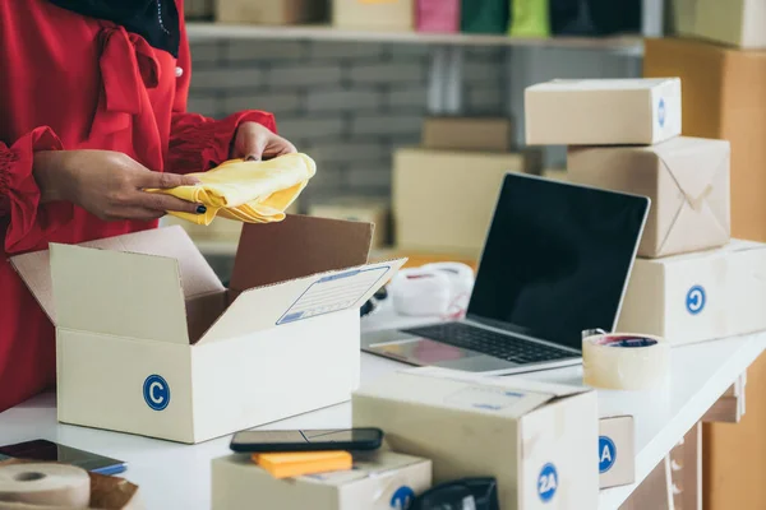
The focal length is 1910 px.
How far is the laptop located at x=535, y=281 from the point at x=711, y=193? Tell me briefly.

Somewhere around 0.25 meters.

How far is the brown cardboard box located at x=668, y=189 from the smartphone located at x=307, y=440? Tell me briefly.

Somewhere around 0.84 meters.

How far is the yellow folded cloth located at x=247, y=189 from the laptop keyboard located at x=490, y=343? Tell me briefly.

Somewhere around 0.47 meters.

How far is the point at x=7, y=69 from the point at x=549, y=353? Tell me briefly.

Somewhere around 0.72 meters.

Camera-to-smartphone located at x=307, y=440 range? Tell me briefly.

1.68 meters.

